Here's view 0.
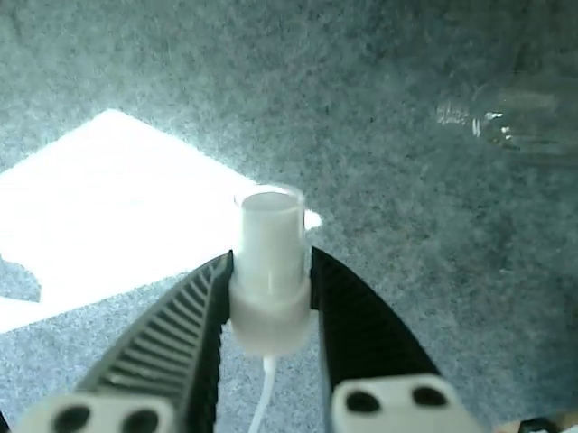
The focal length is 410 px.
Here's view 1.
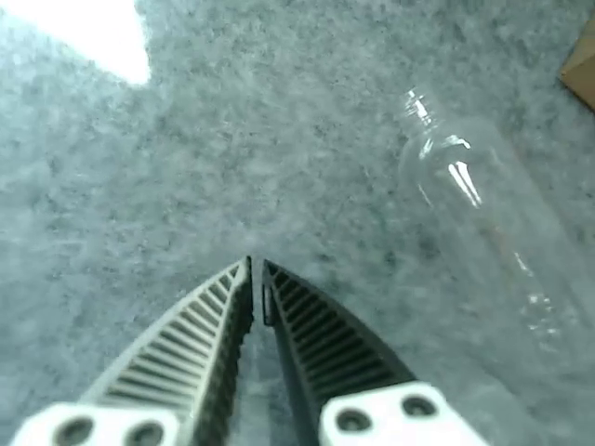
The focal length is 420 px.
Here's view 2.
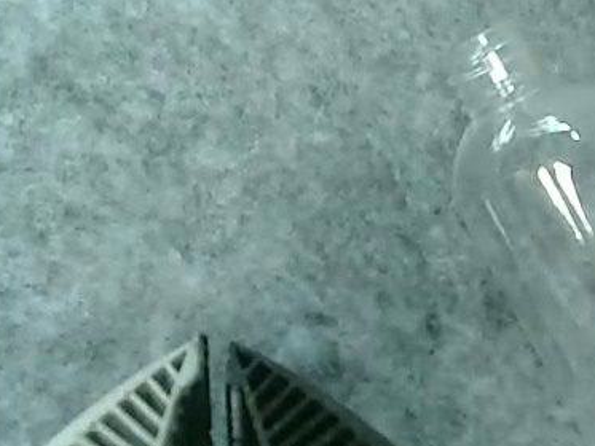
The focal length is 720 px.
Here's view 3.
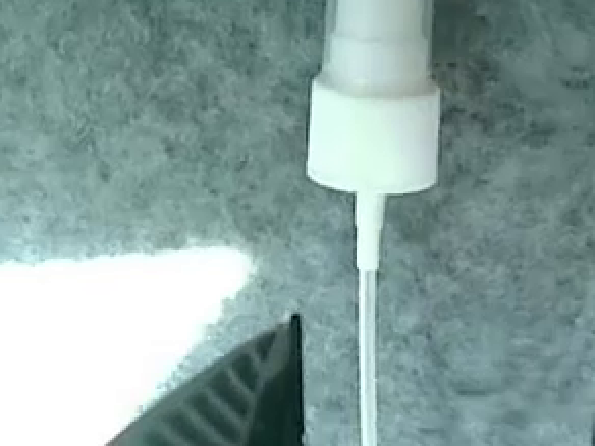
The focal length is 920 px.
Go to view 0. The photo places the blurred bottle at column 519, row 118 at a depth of 237mm.
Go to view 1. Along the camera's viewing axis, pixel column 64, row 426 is 71mm out.
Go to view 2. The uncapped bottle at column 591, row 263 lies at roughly 163mm from the camera.
